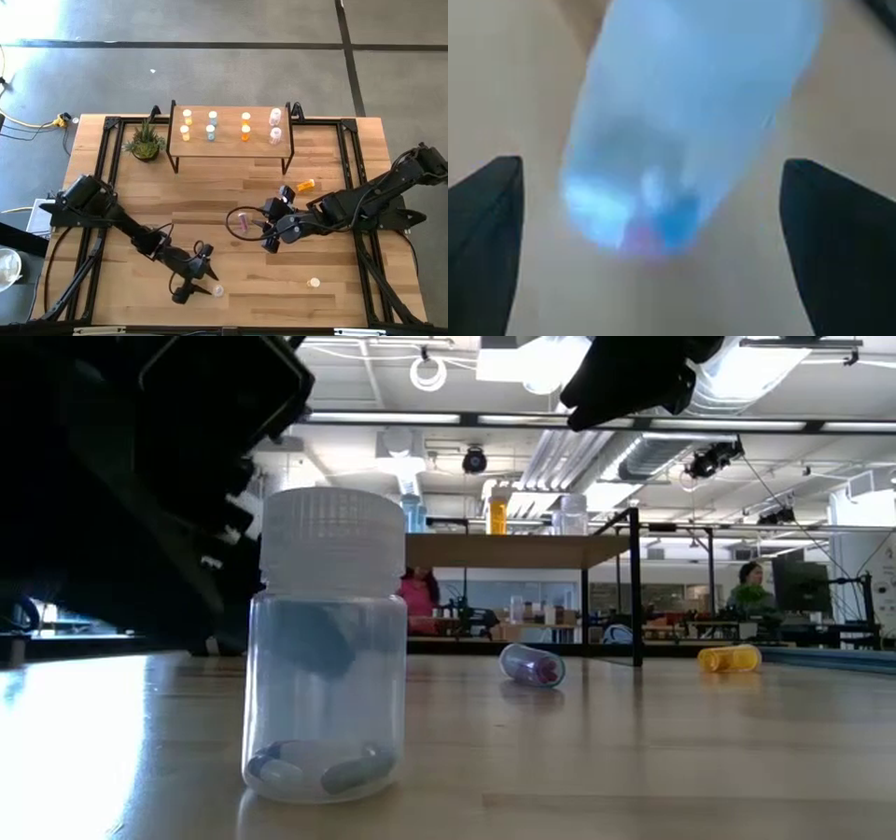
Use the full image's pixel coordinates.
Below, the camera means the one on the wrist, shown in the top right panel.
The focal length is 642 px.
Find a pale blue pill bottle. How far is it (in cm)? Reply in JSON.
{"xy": [685, 84], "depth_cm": 9.9}
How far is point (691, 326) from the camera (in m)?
0.128
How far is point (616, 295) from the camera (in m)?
0.129
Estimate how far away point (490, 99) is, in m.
0.153
